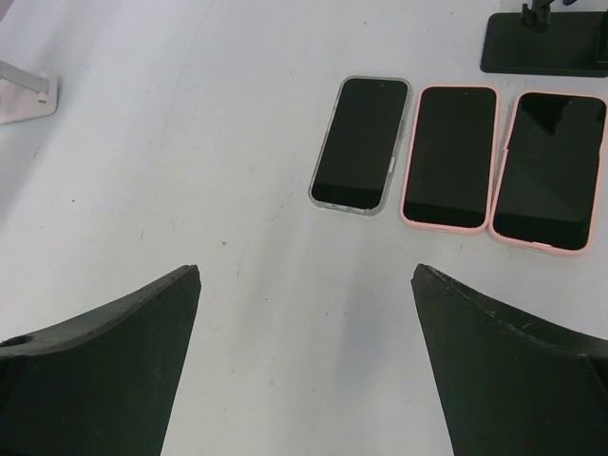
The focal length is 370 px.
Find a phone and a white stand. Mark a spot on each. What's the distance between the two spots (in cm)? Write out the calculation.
Phone: pixel (353, 171), depth: about 36.4 cm
White stand: pixel (28, 95), depth: about 55.3 cm
Difference across the image: about 48.8 cm
Depth difference = 55.3 - 36.4 = 18.9 cm
Total distance = sqrt(difference across the image^2 + depth difference^2) = sqrt(48.8^2 + 18.9^2) = 52.3 cm
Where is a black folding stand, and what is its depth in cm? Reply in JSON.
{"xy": [535, 40], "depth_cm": 36.3}
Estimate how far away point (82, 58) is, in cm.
55.2
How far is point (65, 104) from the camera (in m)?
0.527
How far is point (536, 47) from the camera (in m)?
0.360
